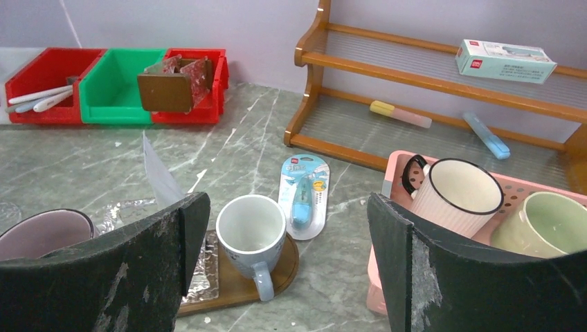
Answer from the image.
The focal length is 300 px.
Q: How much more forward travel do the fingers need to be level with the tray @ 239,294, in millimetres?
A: It's 23 millimetres.
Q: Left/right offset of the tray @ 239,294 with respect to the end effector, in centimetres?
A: That's 6.1 centimetres to the left.
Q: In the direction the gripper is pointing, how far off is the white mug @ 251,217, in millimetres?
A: The white mug @ 251,217 is 87 millimetres ahead.
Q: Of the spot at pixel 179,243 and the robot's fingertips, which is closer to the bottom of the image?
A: The spot at pixel 179,243 is nearer the bottom of the image than the robot's fingertips.
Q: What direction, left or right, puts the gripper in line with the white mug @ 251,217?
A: Going by the photo, left.
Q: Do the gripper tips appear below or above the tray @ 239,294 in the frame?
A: In the frame, the gripper tips are above the tray @ 239,294.
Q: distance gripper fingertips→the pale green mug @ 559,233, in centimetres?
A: The gap is 40.6 centimetres.
